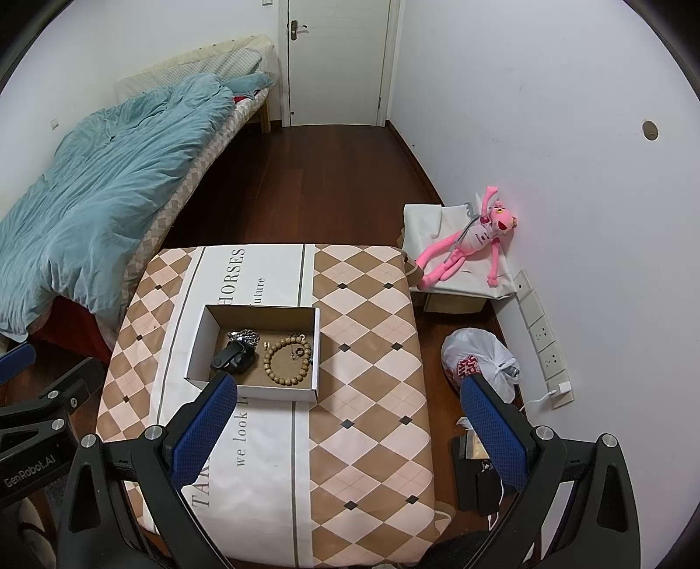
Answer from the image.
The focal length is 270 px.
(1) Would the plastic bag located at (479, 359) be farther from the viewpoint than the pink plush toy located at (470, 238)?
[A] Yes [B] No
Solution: B
